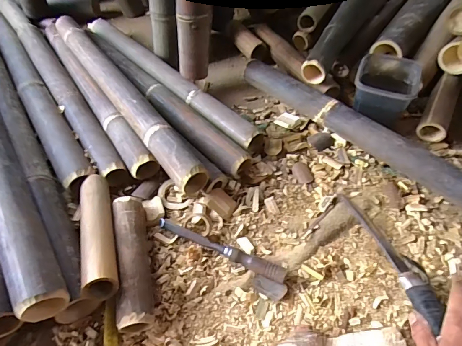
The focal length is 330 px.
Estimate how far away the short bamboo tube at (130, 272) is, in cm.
56.2
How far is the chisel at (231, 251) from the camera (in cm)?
57.9
